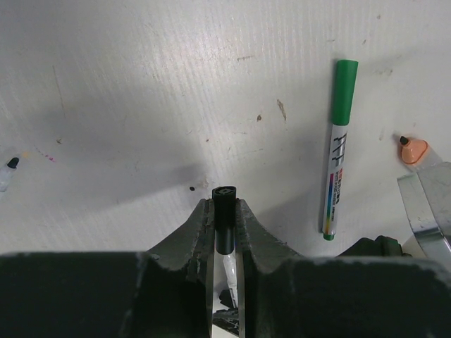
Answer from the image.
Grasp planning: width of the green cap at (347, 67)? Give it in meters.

0.012 m

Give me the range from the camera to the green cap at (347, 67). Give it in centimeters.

16.8 cm

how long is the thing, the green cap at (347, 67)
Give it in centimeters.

4.0 cm

